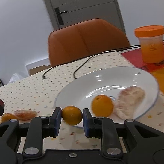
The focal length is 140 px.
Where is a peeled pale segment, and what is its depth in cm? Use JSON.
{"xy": [131, 101], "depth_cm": 23.5}
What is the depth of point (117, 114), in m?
0.223
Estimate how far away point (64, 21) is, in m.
1.641
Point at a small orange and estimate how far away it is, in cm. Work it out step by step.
Position in the image: (72, 115)
Endpoints: (72, 105), (72, 125)
Size in pixels = 125 − 105 = 20 px
True size ≈ 1.9 cm
Distance = focal length × true size ÷ size in pixels = 140 × 1.9 ÷ 20 = 13.3 cm
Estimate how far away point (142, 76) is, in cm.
27.4
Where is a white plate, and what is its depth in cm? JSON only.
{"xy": [106, 75], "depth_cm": 34.2}
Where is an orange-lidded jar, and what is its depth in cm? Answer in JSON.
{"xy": [150, 43], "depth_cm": 35.7}
